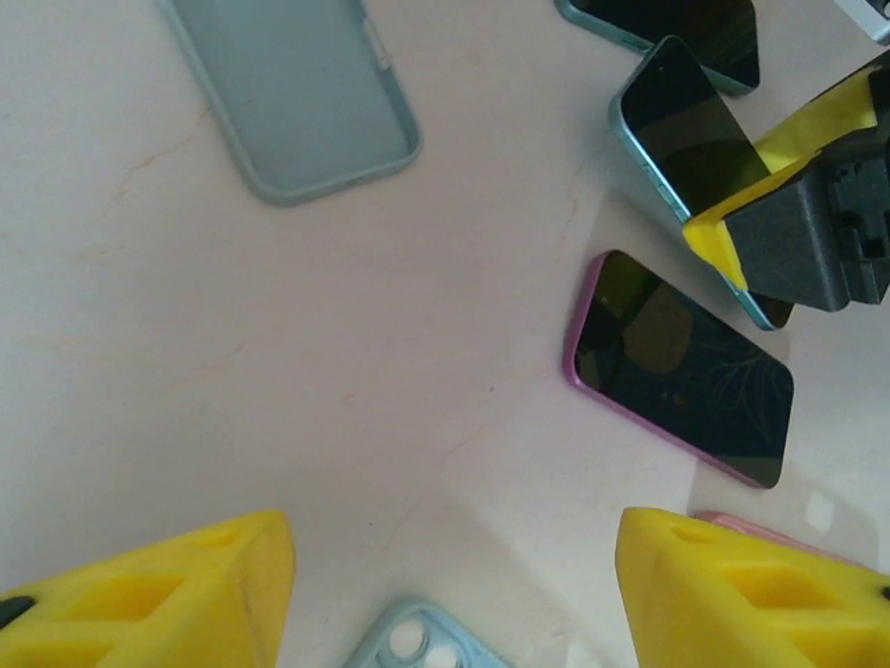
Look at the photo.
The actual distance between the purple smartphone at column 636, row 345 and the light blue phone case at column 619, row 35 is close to 17.2cm.
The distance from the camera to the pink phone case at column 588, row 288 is 25.3cm.
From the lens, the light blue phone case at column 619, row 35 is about 29.4cm away.
